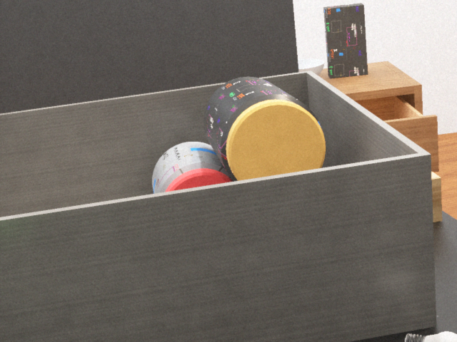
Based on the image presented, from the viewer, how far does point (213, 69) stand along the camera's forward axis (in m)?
1.05

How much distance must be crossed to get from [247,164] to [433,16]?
3.27 meters

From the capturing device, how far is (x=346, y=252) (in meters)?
0.51

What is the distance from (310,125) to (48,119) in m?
0.28

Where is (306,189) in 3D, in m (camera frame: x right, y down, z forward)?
(0.048, 0.012, 0.491)

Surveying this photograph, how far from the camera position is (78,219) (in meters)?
0.47

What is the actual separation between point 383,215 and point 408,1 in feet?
10.80

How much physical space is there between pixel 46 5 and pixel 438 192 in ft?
1.77

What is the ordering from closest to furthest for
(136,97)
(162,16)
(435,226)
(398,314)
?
(398,314) < (435,226) < (136,97) < (162,16)

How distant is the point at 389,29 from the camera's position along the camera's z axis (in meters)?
3.65

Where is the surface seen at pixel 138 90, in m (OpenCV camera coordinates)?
(-0.116, -0.104, 1.033)

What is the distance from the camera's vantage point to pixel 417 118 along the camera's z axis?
159.4cm

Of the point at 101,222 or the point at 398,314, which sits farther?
the point at 398,314

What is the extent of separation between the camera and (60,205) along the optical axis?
776 millimetres

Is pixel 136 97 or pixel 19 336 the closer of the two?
pixel 19 336

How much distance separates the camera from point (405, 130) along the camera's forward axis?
160.0cm

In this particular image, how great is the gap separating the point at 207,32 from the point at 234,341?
0.59m

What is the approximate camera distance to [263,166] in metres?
0.59

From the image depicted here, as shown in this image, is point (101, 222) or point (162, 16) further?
point (162, 16)

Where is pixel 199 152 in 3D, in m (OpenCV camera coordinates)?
(-0.025, -0.017, 0.708)

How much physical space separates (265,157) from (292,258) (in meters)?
0.11

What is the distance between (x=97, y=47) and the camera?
39.56 inches

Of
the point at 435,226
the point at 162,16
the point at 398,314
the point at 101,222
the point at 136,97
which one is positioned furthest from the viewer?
the point at 162,16
